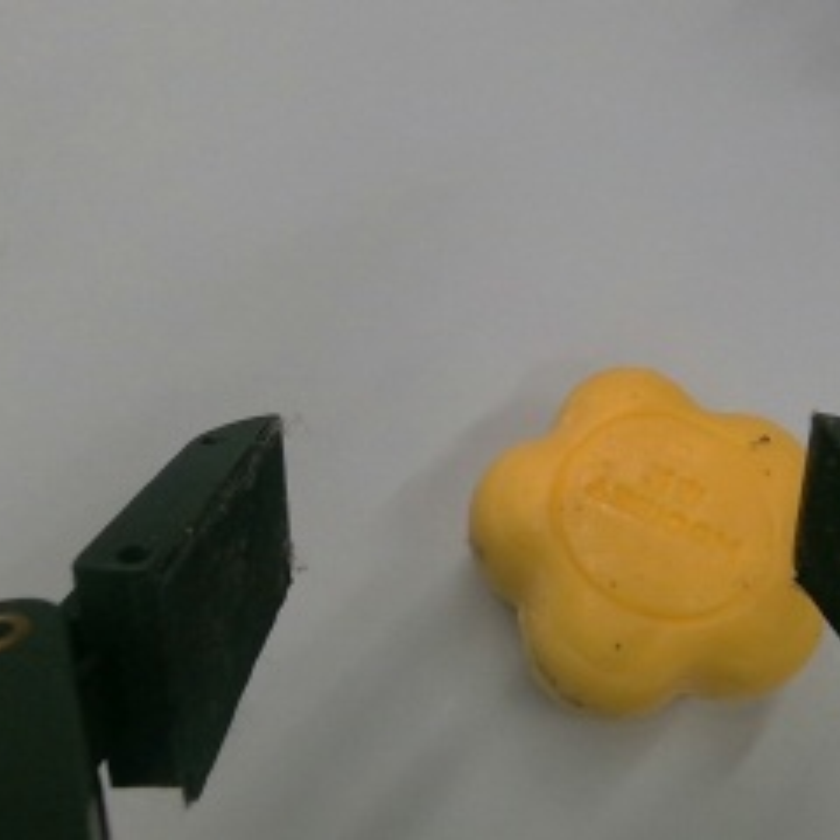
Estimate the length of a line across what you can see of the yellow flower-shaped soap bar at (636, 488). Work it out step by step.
Actual size: about 6.1 cm
Opposite edges: (619, 369), (668, 701)
Apparent size = sqrt((668 - 619)^2 + (701 - 369)^2) = 336 px
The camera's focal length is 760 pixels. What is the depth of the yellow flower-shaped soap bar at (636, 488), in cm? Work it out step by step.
Depth = focal length * actual size / apparent size = 760 * 6.1 / 336 = 13.8 cm
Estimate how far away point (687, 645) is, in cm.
12.4
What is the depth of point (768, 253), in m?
0.204
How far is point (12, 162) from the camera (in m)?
0.220
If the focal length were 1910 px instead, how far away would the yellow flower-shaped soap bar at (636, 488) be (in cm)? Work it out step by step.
Depth = focal length * actual size / apparent size = 1910 * 6.1 / 336 = 34.7 cm
